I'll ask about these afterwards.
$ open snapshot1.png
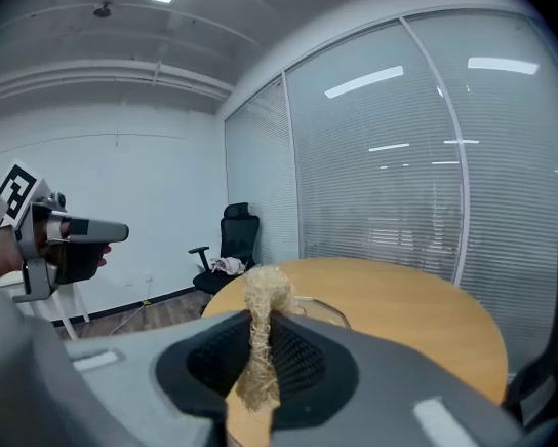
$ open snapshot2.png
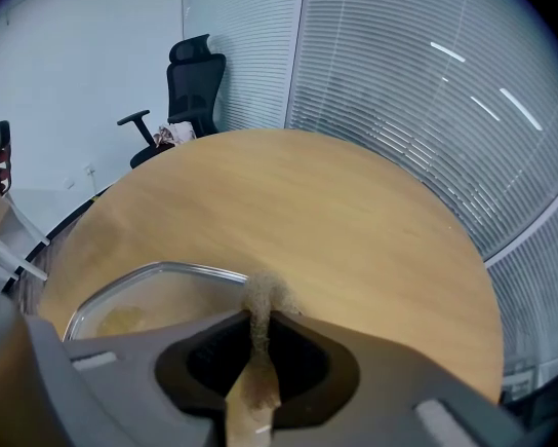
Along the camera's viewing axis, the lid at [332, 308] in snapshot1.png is 0.43 metres out.
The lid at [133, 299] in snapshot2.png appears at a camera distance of 0.11 metres.
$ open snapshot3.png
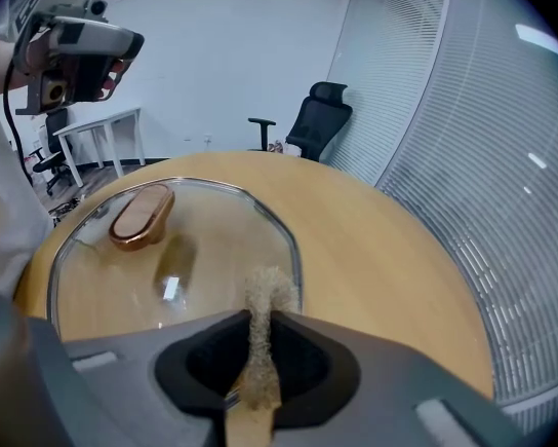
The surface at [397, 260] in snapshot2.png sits 0.20 metres from the camera.
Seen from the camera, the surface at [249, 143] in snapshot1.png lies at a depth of 1.62 metres.
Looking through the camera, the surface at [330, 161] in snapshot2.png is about 0.35 metres away.
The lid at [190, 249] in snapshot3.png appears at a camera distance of 0.16 metres.
